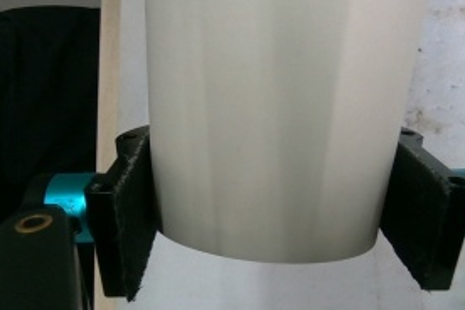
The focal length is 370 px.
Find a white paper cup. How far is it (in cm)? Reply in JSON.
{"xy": [282, 44], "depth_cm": 6.8}
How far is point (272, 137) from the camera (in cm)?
7.3
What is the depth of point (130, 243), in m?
0.083
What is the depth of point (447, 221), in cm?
7.9
